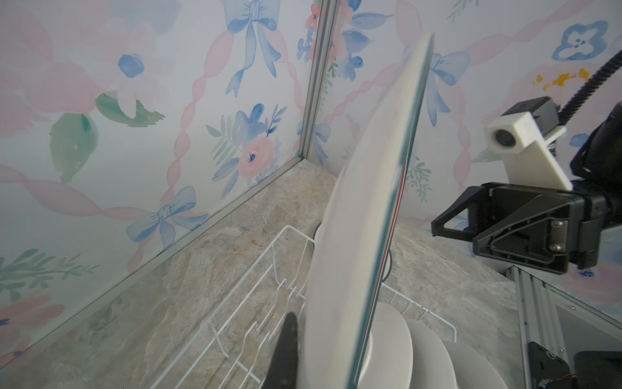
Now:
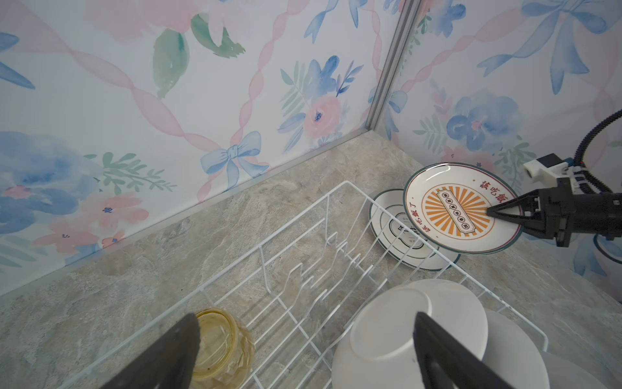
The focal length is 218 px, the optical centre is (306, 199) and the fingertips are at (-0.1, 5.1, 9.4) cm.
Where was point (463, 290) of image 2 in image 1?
[393, 314]
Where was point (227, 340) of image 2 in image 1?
out of view
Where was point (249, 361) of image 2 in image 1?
out of view
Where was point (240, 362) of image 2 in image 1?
out of view
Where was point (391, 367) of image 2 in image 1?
out of view
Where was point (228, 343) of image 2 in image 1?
out of view
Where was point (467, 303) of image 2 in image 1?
[396, 327]
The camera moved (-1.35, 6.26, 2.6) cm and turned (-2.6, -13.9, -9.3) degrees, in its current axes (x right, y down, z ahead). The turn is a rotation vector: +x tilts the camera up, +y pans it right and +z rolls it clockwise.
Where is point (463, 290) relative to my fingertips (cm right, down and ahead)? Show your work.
In image 1: (393, 314)
Lens distortion: small, but non-square pixels can throw off triangulation
Depth by eye ≈ 25.7 cm
Right of the camera ≈ 18.7 cm
Down from the camera ≈ 10.1 cm
From the fingertips = (right, down, depth) - fingertips = (18.7, 10.1, 25.7) - (-0.1, 5.1, 9.4) = (18.8, 5.0, 16.3) cm
Would closing now pinch that exact spot? no
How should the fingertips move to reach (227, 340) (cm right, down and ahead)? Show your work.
In image 1: out of view, so can't triangulate
Depth by eye ≈ 23.3 cm
Right of the camera ≈ -8.3 cm
Down from the camera ≈ 14.0 cm
From the fingertips = (right, down, depth) - fingertips = (-8.3, 14.0, 23.3) - (-0.1, 5.1, 9.4) = (-8.2, 8.9, 13.9) cm
Would closing now pinch that exact spot? no
